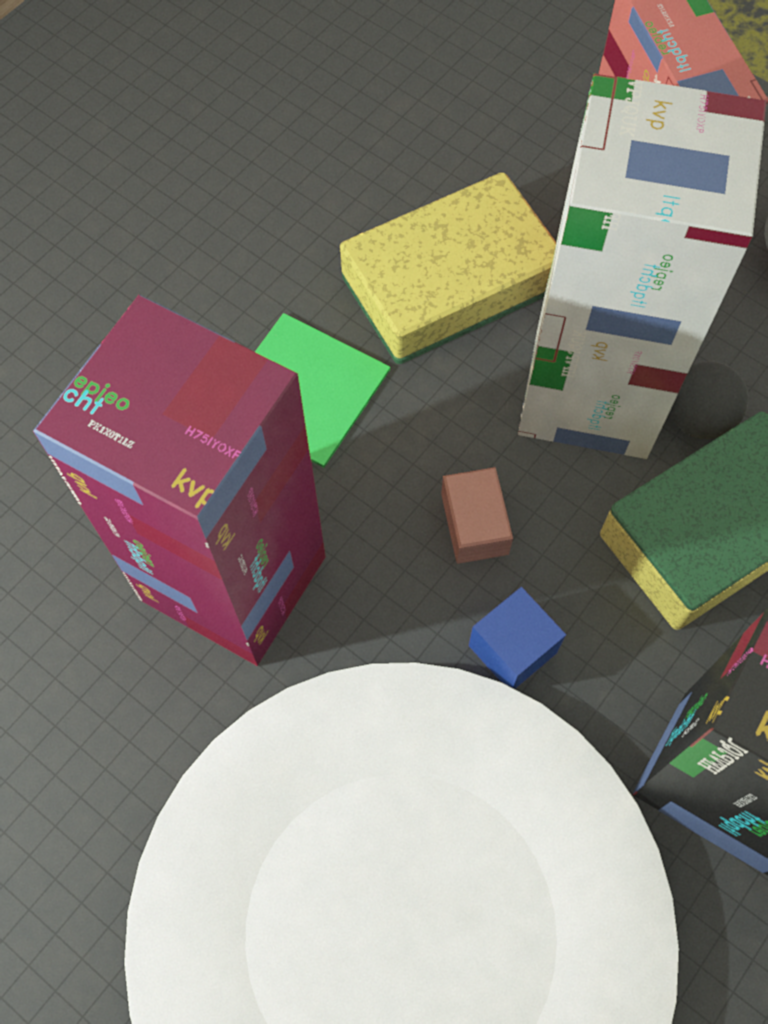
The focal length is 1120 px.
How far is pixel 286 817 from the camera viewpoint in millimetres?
547

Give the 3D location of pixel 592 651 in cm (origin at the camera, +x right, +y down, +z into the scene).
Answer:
(10.9, 7.3, 58.5)

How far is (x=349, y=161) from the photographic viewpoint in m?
0.715

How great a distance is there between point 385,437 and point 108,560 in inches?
6.62

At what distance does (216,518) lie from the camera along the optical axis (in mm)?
420

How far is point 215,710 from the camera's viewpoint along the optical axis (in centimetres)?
57.3

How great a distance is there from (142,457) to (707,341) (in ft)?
1.255

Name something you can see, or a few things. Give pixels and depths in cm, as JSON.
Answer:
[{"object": "sponge", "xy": [449, 267], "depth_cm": 64.1}, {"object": "box", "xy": [640, 259], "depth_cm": 47.2}]

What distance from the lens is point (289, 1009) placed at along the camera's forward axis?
0.513 metres

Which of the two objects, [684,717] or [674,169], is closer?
[674,169]

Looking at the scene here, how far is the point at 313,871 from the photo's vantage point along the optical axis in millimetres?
538

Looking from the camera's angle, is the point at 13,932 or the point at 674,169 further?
the point at 13,932

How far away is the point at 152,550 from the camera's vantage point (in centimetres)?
48.1

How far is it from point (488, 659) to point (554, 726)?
4.7 cm

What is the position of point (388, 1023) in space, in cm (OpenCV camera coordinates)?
(0.2, 23.4, 51.1)

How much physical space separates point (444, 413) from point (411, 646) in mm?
140

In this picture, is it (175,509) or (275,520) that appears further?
(275,520)

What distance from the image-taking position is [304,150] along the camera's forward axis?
718mm
